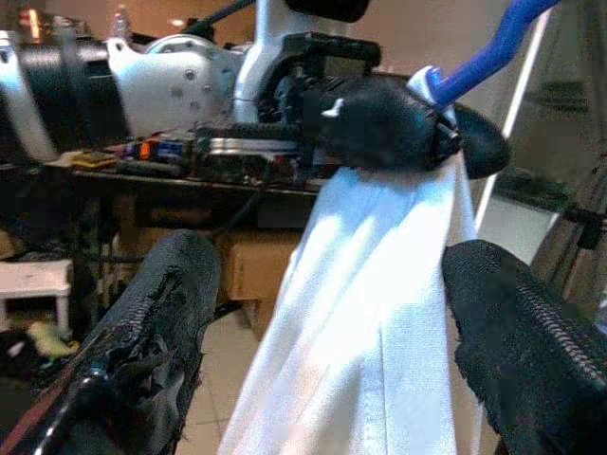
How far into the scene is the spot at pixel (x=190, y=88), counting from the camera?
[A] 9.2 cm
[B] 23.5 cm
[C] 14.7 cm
B

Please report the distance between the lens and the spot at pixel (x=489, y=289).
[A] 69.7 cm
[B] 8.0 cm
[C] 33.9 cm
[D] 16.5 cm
B

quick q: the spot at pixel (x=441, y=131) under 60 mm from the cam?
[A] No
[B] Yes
A

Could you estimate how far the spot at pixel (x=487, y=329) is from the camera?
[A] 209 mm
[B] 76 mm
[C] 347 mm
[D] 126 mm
B

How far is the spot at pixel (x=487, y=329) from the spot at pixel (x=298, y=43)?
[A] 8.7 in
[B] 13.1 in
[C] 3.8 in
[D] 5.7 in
D

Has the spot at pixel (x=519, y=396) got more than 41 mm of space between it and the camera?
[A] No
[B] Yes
B

